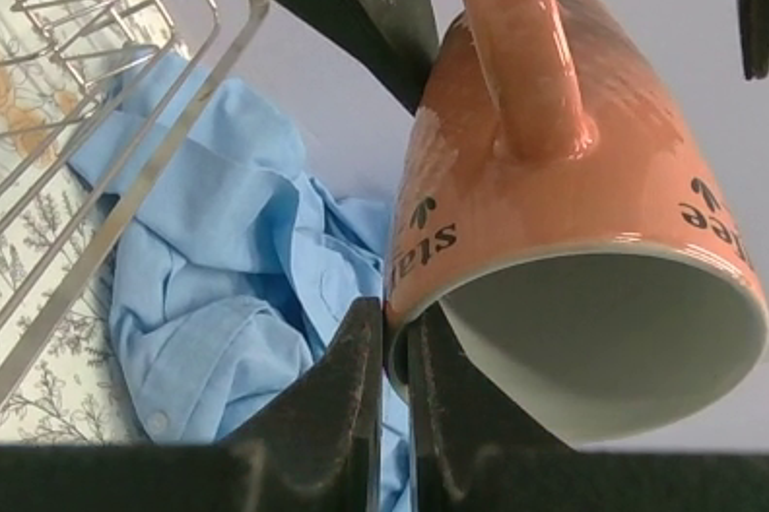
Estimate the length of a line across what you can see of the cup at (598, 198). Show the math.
True span ≈ 6.3 cm
Endpoints: (409, 148), (743, 237)
Span in the image = √((743 − 409)² + (237 − 148)²) = 346 px
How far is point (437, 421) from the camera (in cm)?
8.5
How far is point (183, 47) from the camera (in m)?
0.556
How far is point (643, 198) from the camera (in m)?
0.118
